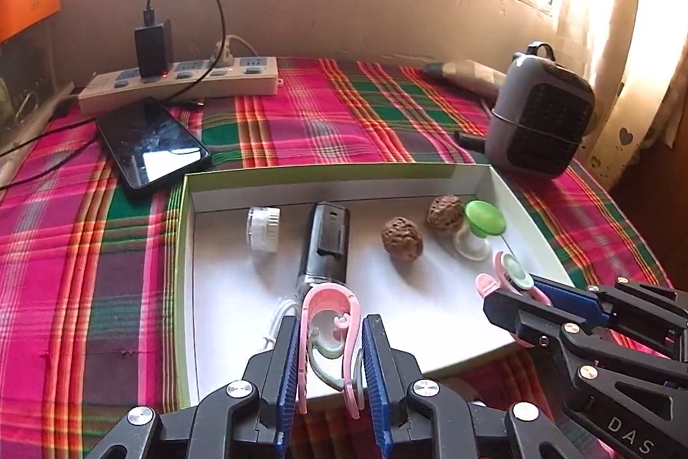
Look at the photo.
**Question:** Suppose the picture is reflected across a vertical line. Would the phone then sit to the right or left of the white cap at <263, 219>?
**Answer:** right

**Question:** Looking from the camera, on which side of the phone would you fail to find the white cap at <263, 219>, right or left?
**Answer:** left

**Question:** A horizontal line sweeps up the photo from the bottom edge. Which of the phone or the white cap at <263, 219> does it touch first?
**Answer:** the white cap

